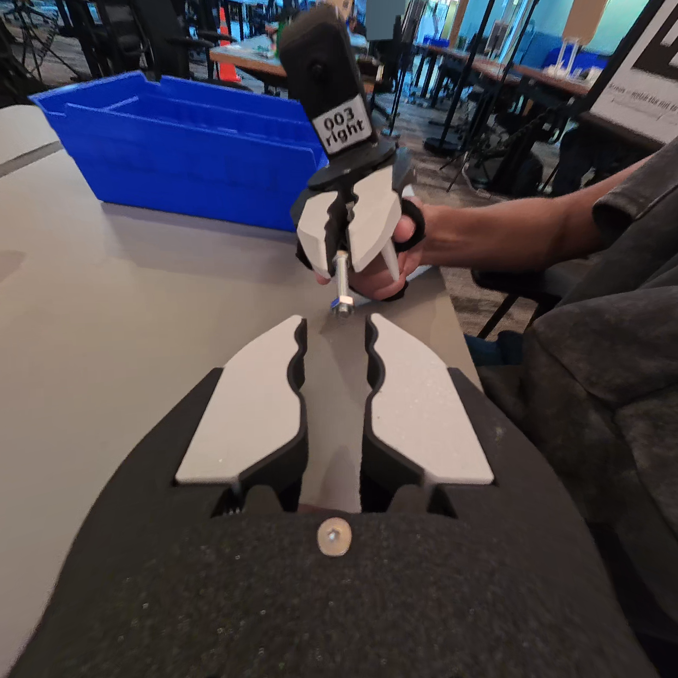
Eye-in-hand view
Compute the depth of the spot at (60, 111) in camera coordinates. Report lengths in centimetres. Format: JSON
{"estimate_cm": 30.8}
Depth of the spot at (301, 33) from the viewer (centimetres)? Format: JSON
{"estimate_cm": 17.4}
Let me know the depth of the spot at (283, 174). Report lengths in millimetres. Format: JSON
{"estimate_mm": 320}
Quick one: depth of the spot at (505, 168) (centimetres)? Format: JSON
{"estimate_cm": 259.7}
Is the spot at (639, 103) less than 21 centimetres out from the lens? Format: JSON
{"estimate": false}
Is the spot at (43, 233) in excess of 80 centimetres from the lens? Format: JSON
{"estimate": false}
